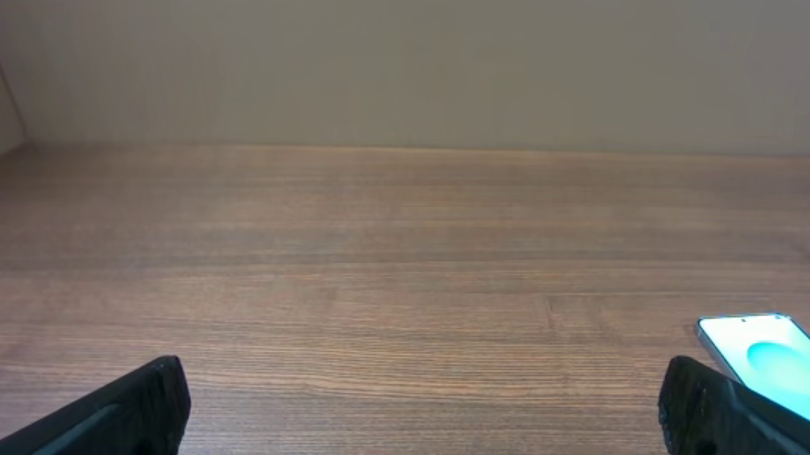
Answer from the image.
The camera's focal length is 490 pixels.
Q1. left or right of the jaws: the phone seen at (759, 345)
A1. right

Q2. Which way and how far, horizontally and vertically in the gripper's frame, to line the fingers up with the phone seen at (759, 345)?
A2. 0.223 m to the right, then 0.155 m down

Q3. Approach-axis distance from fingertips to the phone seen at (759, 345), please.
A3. 0.184 m

